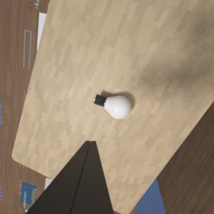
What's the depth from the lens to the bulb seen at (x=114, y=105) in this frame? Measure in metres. 0.261 m
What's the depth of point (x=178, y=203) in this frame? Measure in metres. 0.729 m
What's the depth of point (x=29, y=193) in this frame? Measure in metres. 0.448 m
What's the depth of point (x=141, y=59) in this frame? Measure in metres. 0.275 m
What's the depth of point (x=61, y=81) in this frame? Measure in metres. 0.319 m
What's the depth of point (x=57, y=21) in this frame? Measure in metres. 0.284 m
